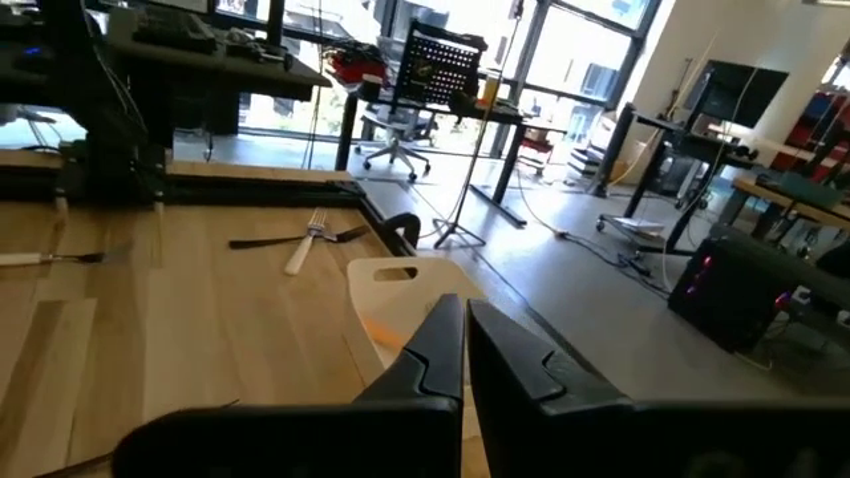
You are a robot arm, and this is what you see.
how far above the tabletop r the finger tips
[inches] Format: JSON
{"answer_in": 10.6}
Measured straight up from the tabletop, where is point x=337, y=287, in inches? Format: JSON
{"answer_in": 0.0}
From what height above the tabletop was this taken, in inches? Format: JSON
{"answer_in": 13.1}
